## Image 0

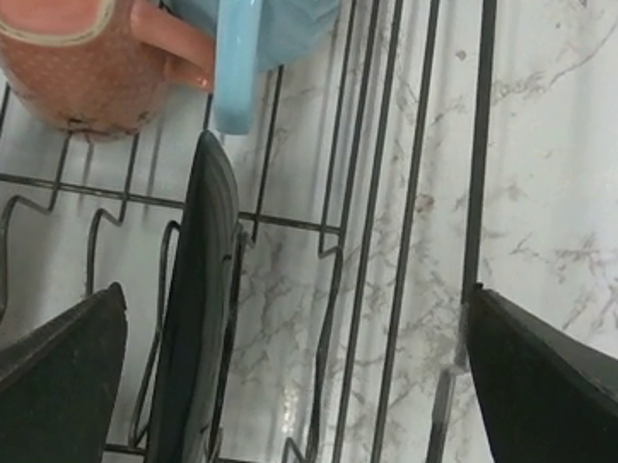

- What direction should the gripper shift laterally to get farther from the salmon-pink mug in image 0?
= right
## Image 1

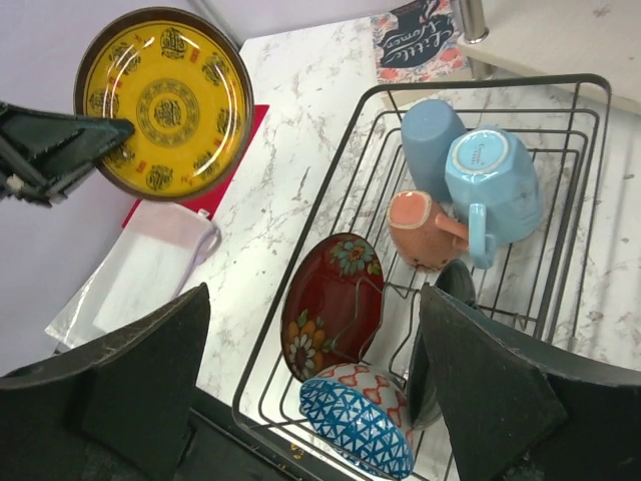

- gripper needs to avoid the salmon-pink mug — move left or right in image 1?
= left
